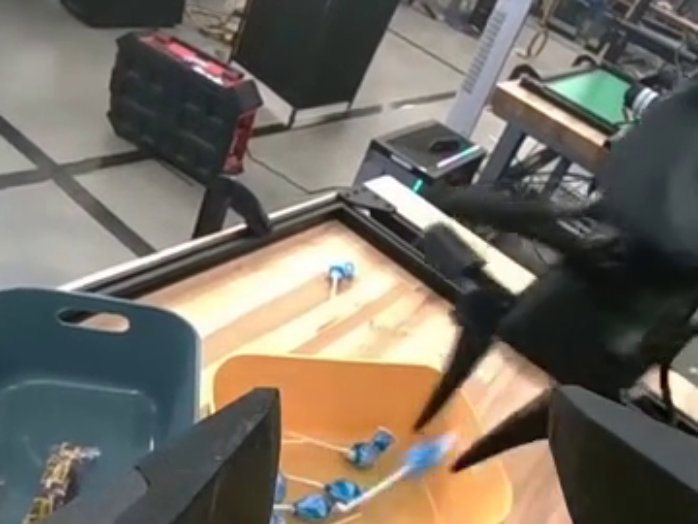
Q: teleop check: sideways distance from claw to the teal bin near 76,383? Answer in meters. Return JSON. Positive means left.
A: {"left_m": 0.227}
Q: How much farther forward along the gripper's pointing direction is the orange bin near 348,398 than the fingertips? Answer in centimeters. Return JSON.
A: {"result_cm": 34.9}
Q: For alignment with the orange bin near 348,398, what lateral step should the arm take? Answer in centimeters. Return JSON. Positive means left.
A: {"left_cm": 2.6}
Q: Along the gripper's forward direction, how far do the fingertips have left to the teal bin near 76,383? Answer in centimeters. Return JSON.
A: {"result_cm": 32.1}
